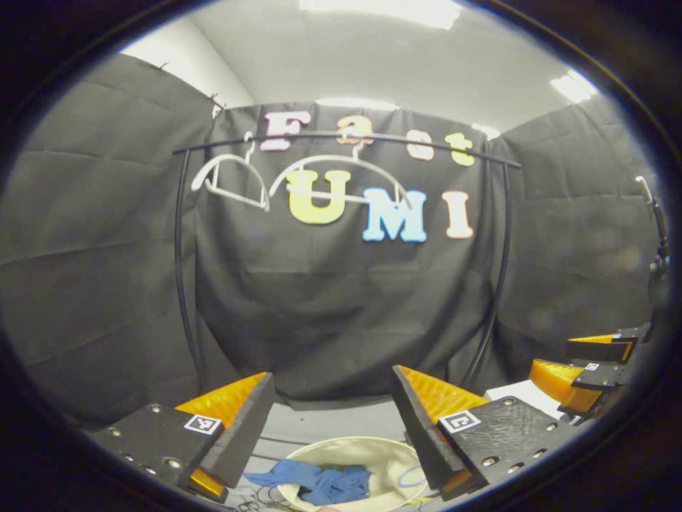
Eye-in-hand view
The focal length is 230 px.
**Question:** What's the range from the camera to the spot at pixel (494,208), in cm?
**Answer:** about 105.1 centimeters

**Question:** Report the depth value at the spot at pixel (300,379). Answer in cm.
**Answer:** about 111.8 centimeters

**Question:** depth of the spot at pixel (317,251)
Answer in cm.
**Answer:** about 111.4 centimeters

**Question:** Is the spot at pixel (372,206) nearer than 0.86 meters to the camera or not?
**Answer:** no

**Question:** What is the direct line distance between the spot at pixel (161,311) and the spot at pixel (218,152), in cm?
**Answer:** about 111.7 centimeters

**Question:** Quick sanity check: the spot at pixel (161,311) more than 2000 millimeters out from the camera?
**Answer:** no

